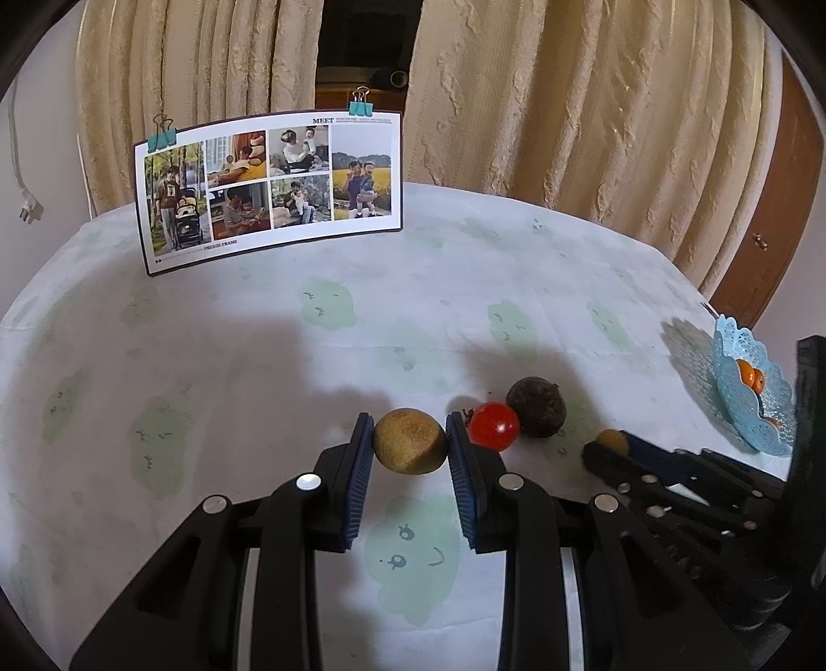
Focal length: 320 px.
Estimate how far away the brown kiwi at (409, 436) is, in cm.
11.5
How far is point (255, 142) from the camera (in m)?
0.239
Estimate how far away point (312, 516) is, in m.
0.067
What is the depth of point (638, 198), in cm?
65.5
